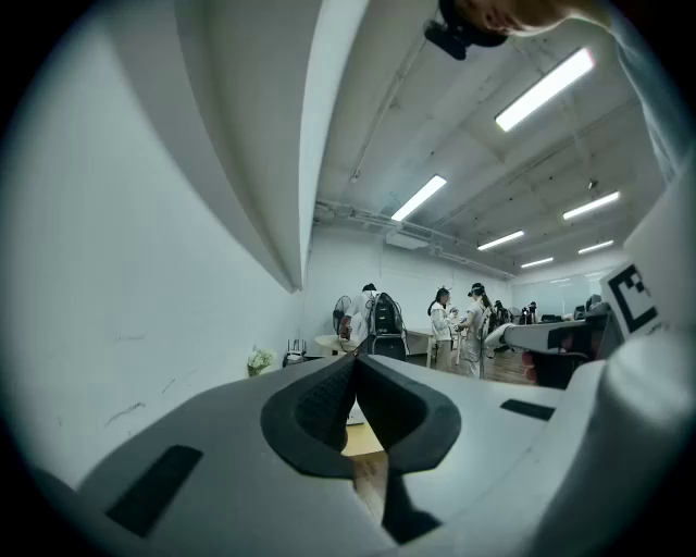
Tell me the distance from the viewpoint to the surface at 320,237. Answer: Around 365.1 cm.
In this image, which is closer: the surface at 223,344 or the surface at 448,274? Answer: The surface at 223,344 is closest.
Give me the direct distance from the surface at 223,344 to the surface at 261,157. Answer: Just about 50.2 cm.
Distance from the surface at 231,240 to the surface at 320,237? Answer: approx 337.5 cm
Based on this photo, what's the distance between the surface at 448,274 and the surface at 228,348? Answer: I'd say 509.3 cm.
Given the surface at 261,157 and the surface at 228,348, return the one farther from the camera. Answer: The surface at 228,348 is the more distant one.
